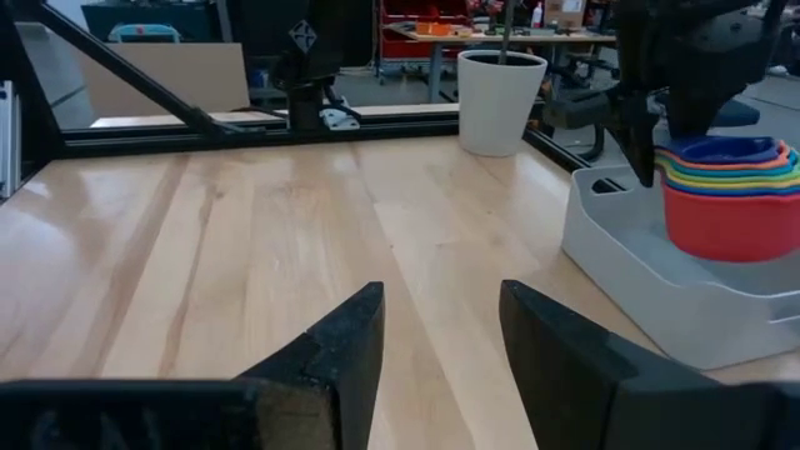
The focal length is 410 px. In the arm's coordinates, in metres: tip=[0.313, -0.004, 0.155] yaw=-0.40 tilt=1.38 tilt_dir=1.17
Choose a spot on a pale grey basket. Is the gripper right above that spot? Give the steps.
Pale grey basket: pixel (715, 310)
Going straight down, the gripper lands: below the picture
Offset right in the picture ≈ 0.202 m
Offset up in the picture ≈ 0.120 m
Picture right, in the arm's axes = (cos(yaw), sin(yaw)) = (cos(-0.40), sin(-0.40)) = (0.921, -0.389)
Picture up, in the arm's axes = (-sin(yaw), cos(yaw)) = (0.389, 0.921)
Move = offset right × picture right + offset up × picture up = 0.202 × (0.921, -0.389) + 0.120 × (0.389, 0.921) = (0.233, 0.032) m
Target = tip + move = (0.313, -0.004) + (0.233, 0.032) = (0.546, 0.028) m
Distance to move = √(0.233² + 0.032²) = 0.235 m
Lined up (within 0.02 m)? 0.235 ≥ 0.02, so no
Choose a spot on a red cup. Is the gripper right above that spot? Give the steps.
Red cup: pixel (723, 229)
Going straight down, the gripper lands: below the picture
Offset right in the picture ≈ 0.212 m
Offset up in the picture ≈ 0.156 m
Picture right, in the arm's axes = (cos(yaw), sin(yaw)) = (cos(-0.40), sin(-0.40)) = (0.921, -0.389)
Picture up, in the arm's axes = (-sin(yaw), cos(yaw)) = (0.389, 0.921)
Move = offset right × picture right + offset up × picture up = 0.212 × (0.921, -0.389) + 0.156 × (0.389, 0.921) = (0.256, 0.061) m
Target = tip + move = (0.313, -0.004) + (0.256, 0.061) = (0.569, 0.057) m
Distance to move = √(0.256² + 0.061²) = 0.263 m
Lined up (within 0.02 m)? 0.263 ≥ 0.02, so no
